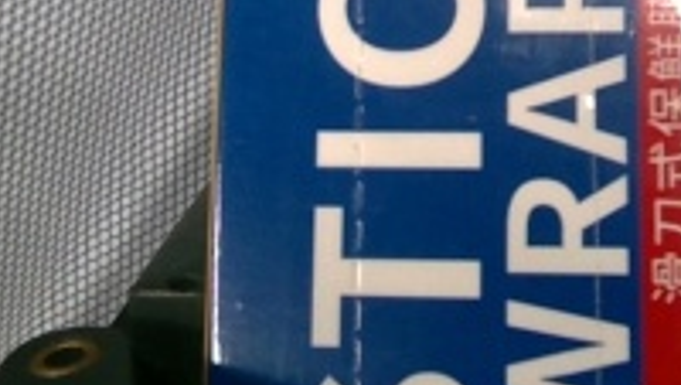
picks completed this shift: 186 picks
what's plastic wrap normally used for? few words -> covering food to keep it fresh
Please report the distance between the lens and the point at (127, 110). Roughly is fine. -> 25cm
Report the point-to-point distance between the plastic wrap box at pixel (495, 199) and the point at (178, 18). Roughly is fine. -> 20cm
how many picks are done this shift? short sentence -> 186 picks are done this shift.
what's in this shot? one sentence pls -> A close-up of a blue box with large white sideways lettering and a red strip with Chinese characters, next to a light mesh-patterned surface and a dark part with a brass-coloured ring.
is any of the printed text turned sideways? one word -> Yes
